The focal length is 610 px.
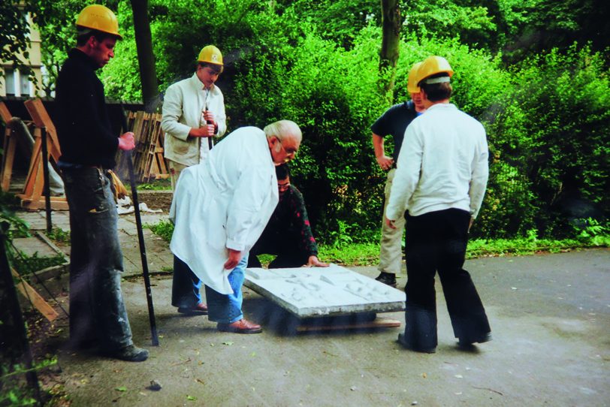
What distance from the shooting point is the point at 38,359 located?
160 inches

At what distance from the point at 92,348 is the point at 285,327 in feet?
5.01

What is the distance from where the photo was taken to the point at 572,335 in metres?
5.20

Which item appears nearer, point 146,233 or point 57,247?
point 57,247

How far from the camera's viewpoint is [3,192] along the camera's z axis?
3.45 meters

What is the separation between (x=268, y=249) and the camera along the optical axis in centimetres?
599

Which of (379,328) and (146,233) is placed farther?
(146,233)

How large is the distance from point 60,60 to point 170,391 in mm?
34093

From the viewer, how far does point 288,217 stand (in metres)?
5.82

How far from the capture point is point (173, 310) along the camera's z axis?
17.7ft

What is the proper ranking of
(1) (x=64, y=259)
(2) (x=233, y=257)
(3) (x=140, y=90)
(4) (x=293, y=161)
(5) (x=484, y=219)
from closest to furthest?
(2) (x=233, y=257) → (1) (x=64, y=259) → (4) (x=293, y=161) → (5) (x=484, y=219) → (3) (x=140, y=90)

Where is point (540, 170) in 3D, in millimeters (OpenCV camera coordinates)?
(3741, -519, 9656)

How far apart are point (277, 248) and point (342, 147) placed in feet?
8.48

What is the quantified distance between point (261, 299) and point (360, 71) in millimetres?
4221

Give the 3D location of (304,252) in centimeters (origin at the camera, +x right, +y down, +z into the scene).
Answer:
(0, 48, 588)

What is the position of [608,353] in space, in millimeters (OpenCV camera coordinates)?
(2377, 1175, 4766)

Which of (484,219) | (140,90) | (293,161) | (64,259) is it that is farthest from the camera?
(140,90)

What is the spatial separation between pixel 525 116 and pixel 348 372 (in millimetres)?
6660

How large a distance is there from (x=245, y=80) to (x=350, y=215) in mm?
3000

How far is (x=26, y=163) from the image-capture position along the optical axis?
47.1ft

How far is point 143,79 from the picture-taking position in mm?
15602

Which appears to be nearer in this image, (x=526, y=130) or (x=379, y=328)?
(x=379, y=328)

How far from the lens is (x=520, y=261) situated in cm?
820
